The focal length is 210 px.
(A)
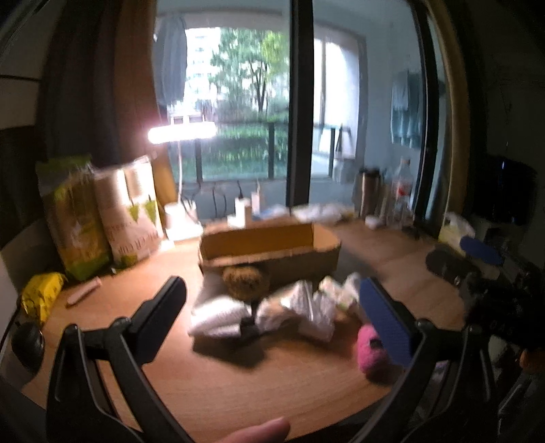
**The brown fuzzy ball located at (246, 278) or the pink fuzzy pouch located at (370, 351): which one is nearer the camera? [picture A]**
It's the pink fuzzy pouch.

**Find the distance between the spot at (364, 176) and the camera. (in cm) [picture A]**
60.7 centimetres or so.

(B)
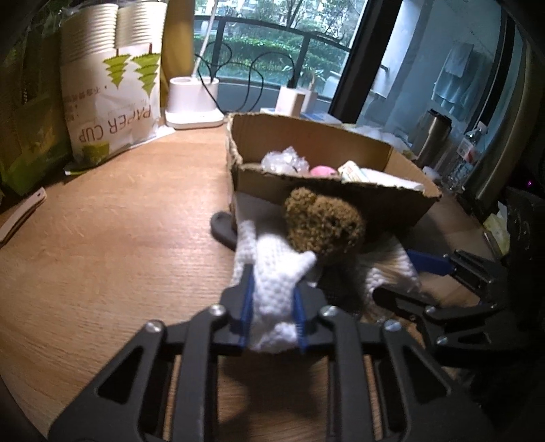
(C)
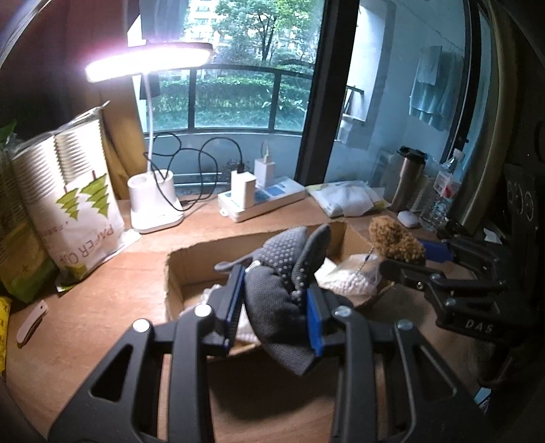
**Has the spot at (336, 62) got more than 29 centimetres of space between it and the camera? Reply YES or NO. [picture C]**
YES

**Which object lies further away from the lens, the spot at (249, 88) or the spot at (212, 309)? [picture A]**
The spot at (249, 88) is more distant.

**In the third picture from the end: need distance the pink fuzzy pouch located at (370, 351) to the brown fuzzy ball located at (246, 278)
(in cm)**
I get 20.8 centimetres.

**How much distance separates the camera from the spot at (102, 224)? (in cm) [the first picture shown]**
34.2 centimetres or so.

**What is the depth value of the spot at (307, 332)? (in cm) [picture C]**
8.9 centimetres or so.

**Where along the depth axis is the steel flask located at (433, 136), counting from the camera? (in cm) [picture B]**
39.2 centimetres.

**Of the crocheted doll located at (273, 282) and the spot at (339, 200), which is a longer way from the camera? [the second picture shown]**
The farther one is the spot at (339, 200).

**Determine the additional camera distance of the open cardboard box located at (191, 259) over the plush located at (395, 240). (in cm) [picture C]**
Around 11.5 centimetres, I think.

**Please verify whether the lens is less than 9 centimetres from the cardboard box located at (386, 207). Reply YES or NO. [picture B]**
NO

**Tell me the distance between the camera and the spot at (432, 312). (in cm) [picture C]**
24.9 centimetres, roughly.

